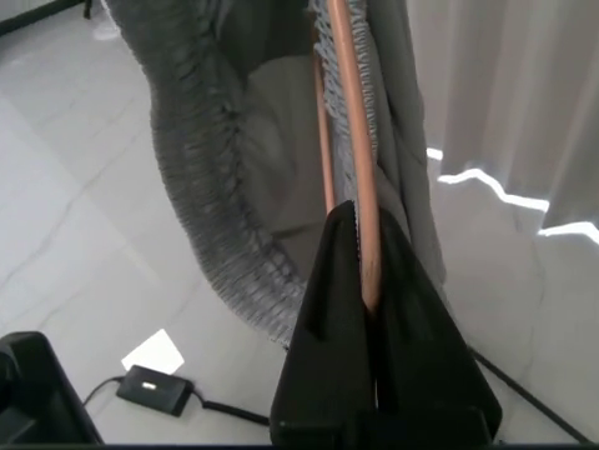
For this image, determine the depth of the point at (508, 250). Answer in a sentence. The distance between the lens and the point at (508, 250) is 1258 mm.
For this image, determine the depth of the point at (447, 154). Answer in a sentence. The distance between the lens and the point at (447, 154) is 1463 mm.
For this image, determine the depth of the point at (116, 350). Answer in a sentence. The distance between the lens and the point at (116, 350) is 1352 mm.
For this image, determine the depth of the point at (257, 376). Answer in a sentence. The distance between the lens and the point at (257, 376) is 1199 mm.
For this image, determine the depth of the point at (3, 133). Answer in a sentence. The distance between the lens and the point at (3, 133) is 2484 mm.
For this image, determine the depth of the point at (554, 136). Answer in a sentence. The distance between the lens and the point at (554, 136) is 1115 mm.
